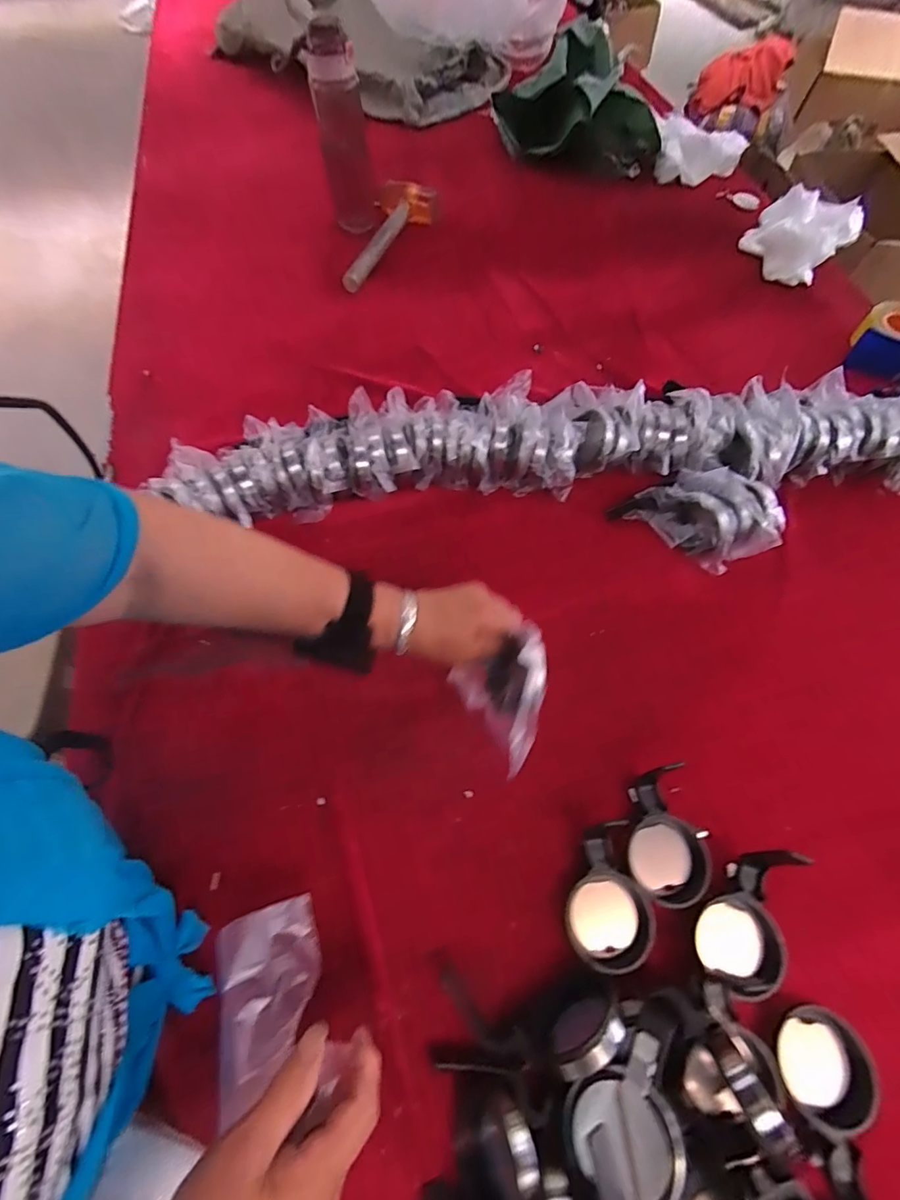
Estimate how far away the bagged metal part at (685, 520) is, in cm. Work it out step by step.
Opposite edges: (607, 512), (786, 523)
Actual size ≈ 21.4 cm
Apparent size = √((786 - 607)² + (523 - 512)²) = 179 px
Focal length ≈ 480 px
Depth = focal length · actual size / apparent size = 480 · 21.4 / 179 = 57.4 cm
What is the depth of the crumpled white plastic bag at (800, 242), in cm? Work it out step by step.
Opposite edges: (771, 282), (856, 199)
Actual size ≈ 21.8 cm
Apparent size = √((856 - 771)² + (282 - 199)²) = 119 px
Depth = focal length · actual size / apparent size = 480 · 21.8 / 119 = 87.9 cm
